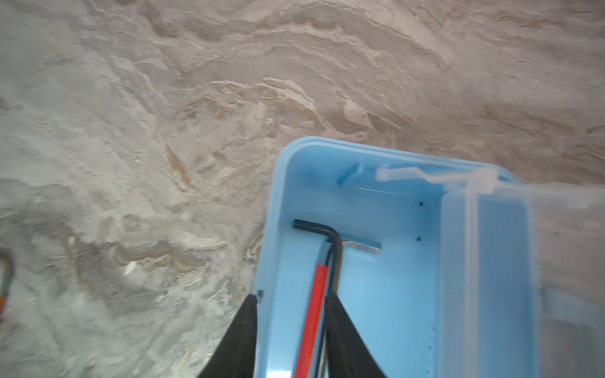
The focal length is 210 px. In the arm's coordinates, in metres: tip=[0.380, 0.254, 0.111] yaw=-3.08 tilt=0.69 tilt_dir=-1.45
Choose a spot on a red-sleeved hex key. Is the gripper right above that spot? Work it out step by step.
Red-sleeved hex key: at (319, 294)
Spot straight below the gripper: (290, 271)
Offset right in the image ≈ 0.023 m
Offset up in the image ≈ -0.015 m
Image right, in the arm's axes = (cos(yaw), sin(yaw)) = (cos(-3.08), sin(-3.08)) = (-0.998, -0.062)
Image up, in the arm's axes = (-sin(yaw), cos(yaw)) = (0.062, -0.998)
Move = offset right · image right + offset up · image up = 0.023 · (-0.998, -0.062) + (-0.015) · (0.062, -0.998) = (-0.024, 0.014) m
Goal = tip + move = (0.380, 0.254) + (-0.024, 0.014) = (0.356, 0.268) m
Length of the move = √((-0.024)² + 0.014²) = 0.028 m
Lined up (within 0.02 m)? 0.028 ≥ 0.02, so no
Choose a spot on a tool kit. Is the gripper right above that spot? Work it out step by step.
Tool kit: at (377, 294)
Spot straight below the gripper: (290, 271)
Offset right in the image ≈ 0.075 m
Offset up in the image ≈ -0.019 m
Image right, in the arm's axes = (cos(yaw), sin(yaw)) = (cos(-3.08), sin(-3.08)) = (-0.998, -0.062)
Image up, in the arm's axes = (-sin(yaw), cos(yaw)) = (0.062, -0.998)
Move = offset right · image right + offset up · image up = 0.075 · (-0.998, -0.062) + (-0.019) · (0.062, -0.998) = (-0.076, 0.014) m
Goal = tip + move = (0.380, 0.254) + (-0.076, 0.014) = (0.304, 0.268) m
Length of the move = √((-0.076)² + 0.014²) = 0.077 m
Lined up (within 0.02 m)? 0.077 ≥ 0.02, so no
